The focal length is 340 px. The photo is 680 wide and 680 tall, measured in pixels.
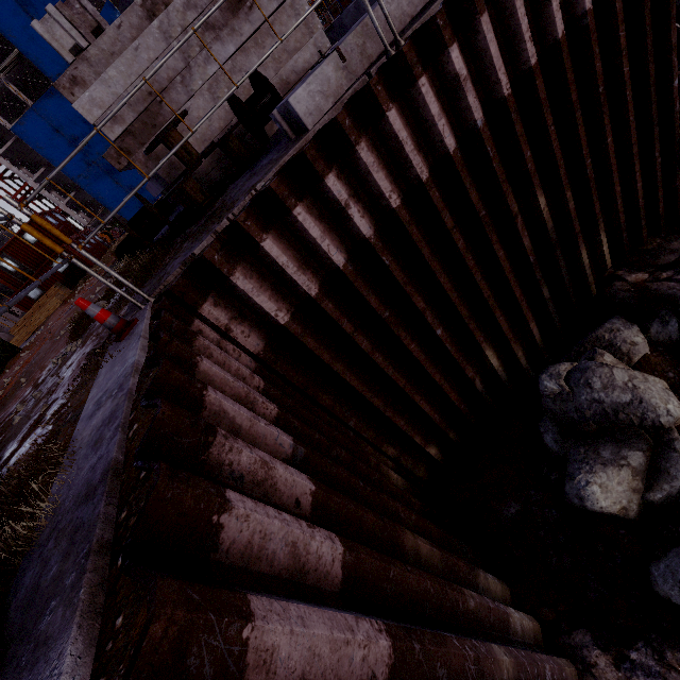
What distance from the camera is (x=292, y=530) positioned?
1762mm

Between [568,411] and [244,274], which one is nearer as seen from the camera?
[244,274]

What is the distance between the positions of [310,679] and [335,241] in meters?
3.80

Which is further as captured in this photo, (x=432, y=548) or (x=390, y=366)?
(x=390, y=366)

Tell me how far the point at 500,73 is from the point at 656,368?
484 cm

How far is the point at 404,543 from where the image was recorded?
3.14m

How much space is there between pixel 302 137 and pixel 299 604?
4.29 m

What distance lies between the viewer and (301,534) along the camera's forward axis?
180 centimetres

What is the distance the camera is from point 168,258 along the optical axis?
4672 millimetres

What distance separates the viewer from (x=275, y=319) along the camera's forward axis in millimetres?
4148

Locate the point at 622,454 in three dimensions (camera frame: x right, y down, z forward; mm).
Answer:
(3766, 1525, 4539)

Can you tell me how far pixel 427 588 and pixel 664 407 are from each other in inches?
167

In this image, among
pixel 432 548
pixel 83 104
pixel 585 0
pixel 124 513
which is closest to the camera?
pixel 124 513

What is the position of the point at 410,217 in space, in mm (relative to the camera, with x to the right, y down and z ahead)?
(917, -1593, 4414)

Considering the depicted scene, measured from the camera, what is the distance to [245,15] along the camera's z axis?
527 centimetres

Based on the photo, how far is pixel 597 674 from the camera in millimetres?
4012

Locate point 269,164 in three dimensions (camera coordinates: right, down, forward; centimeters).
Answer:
(-89, -221, 428)

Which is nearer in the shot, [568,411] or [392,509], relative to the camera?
[392,509]

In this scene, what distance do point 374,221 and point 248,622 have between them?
4.10 metres

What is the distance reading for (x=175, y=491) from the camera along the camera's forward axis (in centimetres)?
136

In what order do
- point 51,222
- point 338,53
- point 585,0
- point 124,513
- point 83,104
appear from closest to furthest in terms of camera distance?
point 124,513 → point 338,53 → point 585,0 → point 83,104 → point 51,222

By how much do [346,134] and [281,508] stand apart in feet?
12.0

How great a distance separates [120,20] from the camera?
4852 mm
